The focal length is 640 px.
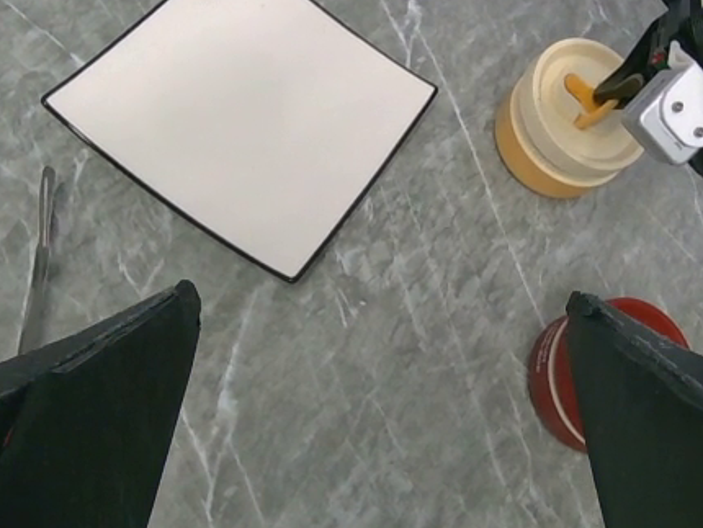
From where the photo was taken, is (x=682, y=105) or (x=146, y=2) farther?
(x=146, y=2)

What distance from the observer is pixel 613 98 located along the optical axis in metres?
0.464

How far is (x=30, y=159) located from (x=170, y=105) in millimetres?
102

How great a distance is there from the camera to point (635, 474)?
0.338 feet

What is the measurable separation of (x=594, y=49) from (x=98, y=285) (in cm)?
41.4

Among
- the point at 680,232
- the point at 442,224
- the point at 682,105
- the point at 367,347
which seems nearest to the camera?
the point at 682,105

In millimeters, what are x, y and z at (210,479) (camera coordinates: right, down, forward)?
(-91, 140, 432)

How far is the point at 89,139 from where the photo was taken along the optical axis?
1.487ft

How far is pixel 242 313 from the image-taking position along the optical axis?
0.465 m

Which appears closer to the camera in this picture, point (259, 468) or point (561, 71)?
point (259, 468)

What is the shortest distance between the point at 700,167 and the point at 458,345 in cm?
22.5

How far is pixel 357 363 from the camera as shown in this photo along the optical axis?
476 millimetres

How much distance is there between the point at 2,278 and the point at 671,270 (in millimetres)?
538

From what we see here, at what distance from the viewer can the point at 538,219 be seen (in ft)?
1.797

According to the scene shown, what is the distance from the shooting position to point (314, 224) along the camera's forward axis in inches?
18.72

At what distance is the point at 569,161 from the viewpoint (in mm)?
489

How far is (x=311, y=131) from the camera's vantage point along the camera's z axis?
50.0 cm

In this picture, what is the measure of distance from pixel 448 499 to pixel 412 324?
0.128 metres

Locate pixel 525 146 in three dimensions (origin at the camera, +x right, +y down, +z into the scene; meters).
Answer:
(0.143, -0.096, 0.511)

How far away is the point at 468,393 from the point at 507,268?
0.359 feet

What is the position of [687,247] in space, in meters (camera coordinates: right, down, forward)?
(0.319, -0.015, 0.581)

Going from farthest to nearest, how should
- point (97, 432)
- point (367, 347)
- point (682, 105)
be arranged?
1. point (367, 347)
2. point (682, 105)
3. point (97, 432)

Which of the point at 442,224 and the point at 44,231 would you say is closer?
the point at 44,231
